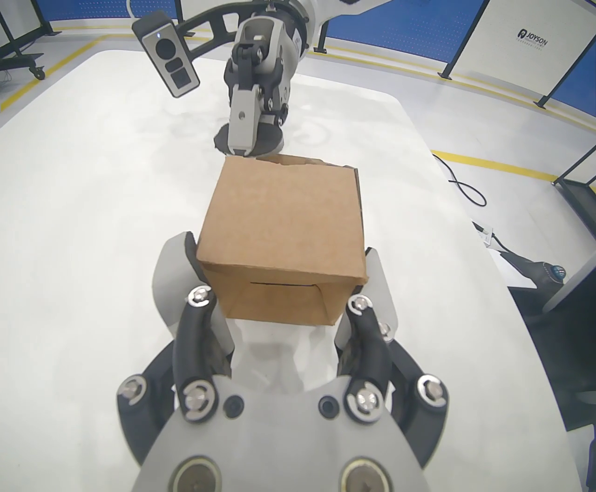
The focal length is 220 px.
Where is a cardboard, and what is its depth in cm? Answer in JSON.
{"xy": [280, 251], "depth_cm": 10.3}
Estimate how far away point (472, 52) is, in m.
2.244
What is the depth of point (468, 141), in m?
1.633
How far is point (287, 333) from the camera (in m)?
0.164
